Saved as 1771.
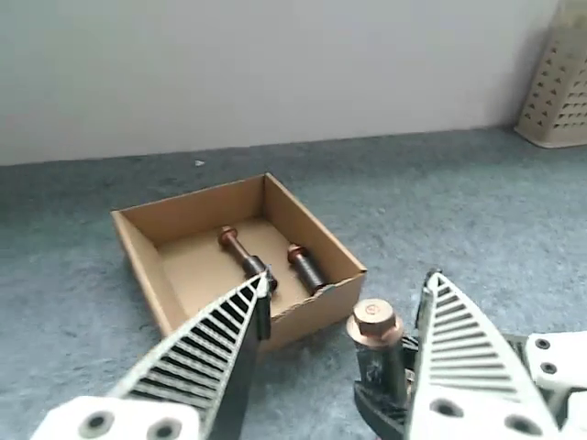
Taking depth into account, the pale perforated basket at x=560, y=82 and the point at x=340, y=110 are 299mm apart.
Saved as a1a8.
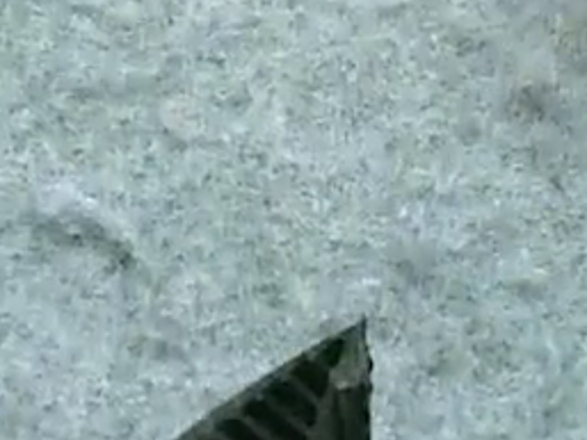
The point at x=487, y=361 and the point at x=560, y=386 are 11mm apart.
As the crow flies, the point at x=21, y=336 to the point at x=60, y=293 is 9mm.
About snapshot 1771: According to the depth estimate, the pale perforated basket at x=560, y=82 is 558mm from the camera.
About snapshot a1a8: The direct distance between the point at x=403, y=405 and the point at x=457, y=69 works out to 51mm.
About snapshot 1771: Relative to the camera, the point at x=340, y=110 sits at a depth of 550mm.
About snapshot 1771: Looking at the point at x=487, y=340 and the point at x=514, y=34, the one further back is the point at x=514, y=34.
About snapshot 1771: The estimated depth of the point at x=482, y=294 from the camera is 375mm.
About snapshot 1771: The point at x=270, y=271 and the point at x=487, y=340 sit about 284mm from each other.
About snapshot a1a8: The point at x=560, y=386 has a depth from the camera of 143mm.
